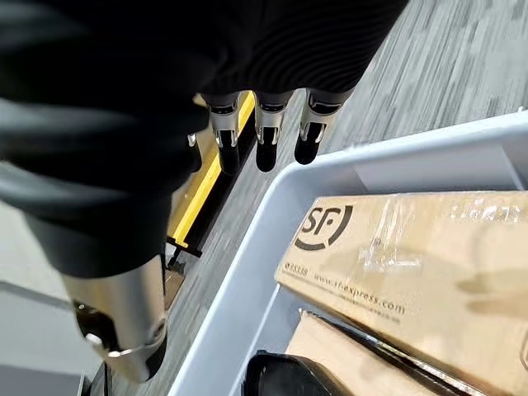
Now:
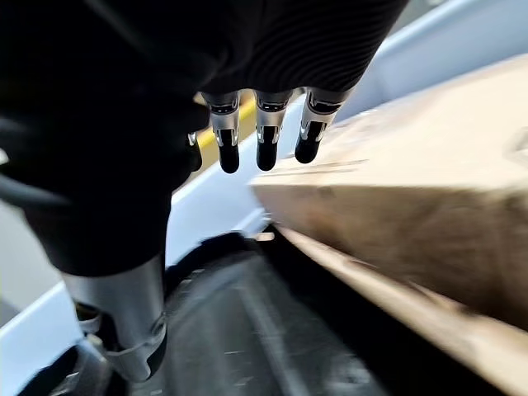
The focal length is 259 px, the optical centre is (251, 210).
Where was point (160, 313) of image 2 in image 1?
on the gripper
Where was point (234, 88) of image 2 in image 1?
on the gripper
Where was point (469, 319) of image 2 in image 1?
out of view
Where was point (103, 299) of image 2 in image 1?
on the gripper
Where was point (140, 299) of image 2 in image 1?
on the gripper
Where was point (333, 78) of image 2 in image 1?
on the gripper
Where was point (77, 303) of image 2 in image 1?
on the gripper
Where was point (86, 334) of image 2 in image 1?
on the gripper
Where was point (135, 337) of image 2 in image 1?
on the gripper
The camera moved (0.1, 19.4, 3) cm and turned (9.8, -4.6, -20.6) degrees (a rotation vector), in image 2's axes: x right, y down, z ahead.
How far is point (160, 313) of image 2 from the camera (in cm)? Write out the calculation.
Same point in image 1: it moves with the camera, so can't triangulate
Depth by eye ≈ 7.9 cm
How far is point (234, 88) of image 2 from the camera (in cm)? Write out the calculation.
Same point in image 1: it moves with the camera, so can't triangulate
Depth by eye ≈ 8.7 cm
